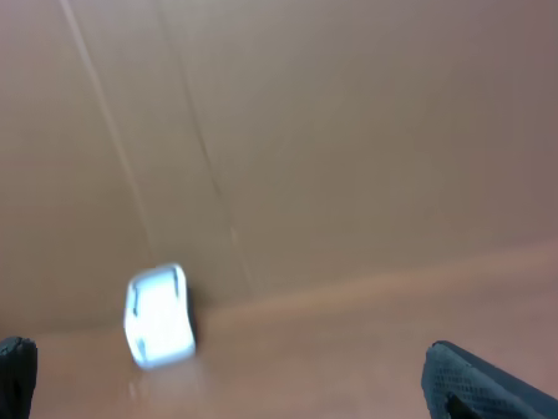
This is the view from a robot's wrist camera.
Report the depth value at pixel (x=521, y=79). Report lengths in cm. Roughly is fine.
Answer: about 54 cm
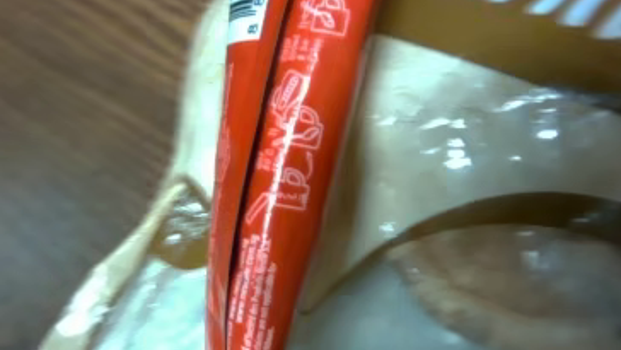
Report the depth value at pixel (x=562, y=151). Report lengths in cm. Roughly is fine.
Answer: about 9 cm
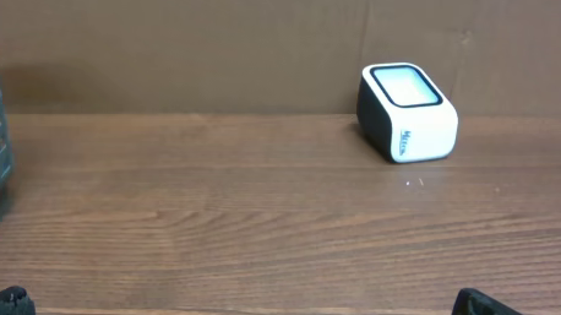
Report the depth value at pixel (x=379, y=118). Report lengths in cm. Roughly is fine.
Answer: about 50 cm
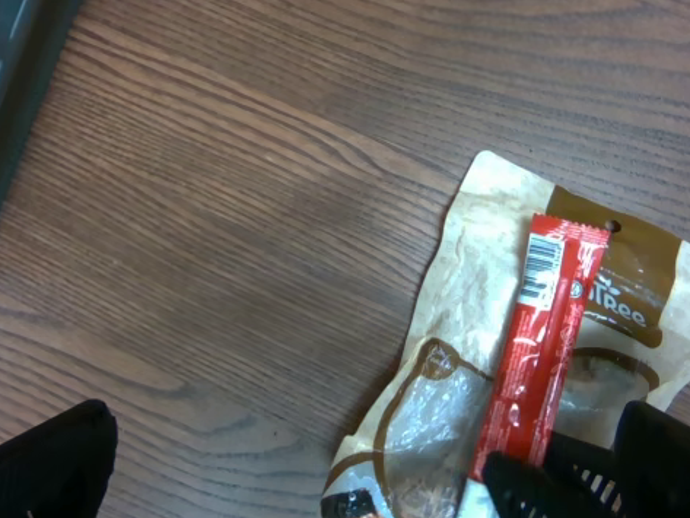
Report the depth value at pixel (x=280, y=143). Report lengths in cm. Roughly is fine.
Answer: about 26 cm
